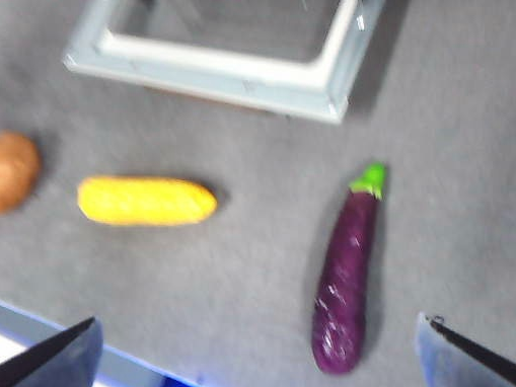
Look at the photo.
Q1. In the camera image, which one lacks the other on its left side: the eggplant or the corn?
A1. The corn

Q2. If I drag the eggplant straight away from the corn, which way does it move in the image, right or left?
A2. Right

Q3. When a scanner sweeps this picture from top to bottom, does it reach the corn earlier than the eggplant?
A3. Yes

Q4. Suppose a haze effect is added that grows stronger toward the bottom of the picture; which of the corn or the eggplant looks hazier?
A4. The eggplant

